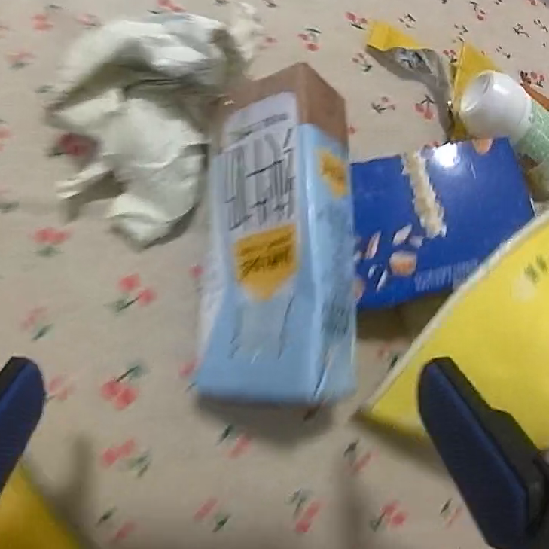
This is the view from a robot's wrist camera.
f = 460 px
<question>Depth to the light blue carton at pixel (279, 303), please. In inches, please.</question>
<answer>The camera is 5.5 inches from the light blue carton at pixel (279, 303).</answer>
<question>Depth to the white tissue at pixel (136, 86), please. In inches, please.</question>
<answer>The camera is 6.9 inches from the white tissue at pixel (136, 86).</answer>
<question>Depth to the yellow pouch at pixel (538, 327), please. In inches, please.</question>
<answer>The camera is 5.4 inches from the yellow pouch at pixel (538, 327).</answer>
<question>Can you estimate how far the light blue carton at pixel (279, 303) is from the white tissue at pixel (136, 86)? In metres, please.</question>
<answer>0.101 metres or so.</answer>
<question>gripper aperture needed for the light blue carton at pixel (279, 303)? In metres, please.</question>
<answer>Approximately 0.049 metres.</answer>
